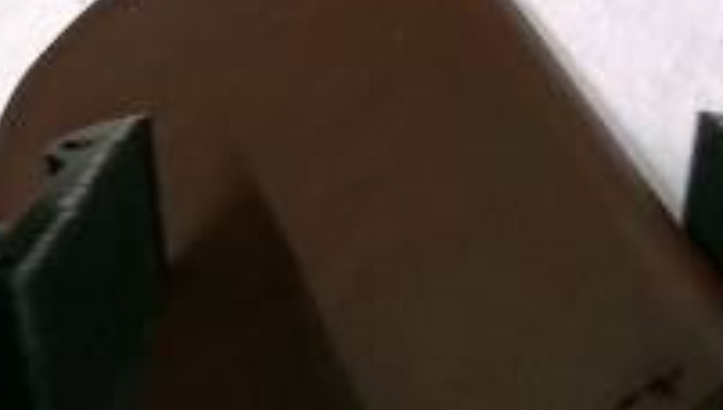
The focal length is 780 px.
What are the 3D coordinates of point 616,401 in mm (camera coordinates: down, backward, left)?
(21, -82, -27)

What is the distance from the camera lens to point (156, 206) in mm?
108

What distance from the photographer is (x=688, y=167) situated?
0.331 ft

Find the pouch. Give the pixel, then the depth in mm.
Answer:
[354,249], 103 mm

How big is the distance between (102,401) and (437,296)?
0.133 feet

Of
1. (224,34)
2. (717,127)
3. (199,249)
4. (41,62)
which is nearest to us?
(717,127)

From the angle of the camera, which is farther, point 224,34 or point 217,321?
point 224,34

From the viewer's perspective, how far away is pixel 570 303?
89 millimetres

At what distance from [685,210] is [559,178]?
0.051 feet

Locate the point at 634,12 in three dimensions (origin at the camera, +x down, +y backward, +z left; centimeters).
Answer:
(-3.0, -12.4, -4.3)

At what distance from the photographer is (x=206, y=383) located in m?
0.103

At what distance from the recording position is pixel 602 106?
0.118 m

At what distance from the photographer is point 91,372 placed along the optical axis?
0.084m

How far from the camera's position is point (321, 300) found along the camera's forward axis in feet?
0.333

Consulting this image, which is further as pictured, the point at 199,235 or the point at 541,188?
the point at 199,235

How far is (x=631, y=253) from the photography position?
0.088 m

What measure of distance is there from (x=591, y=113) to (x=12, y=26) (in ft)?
0.468
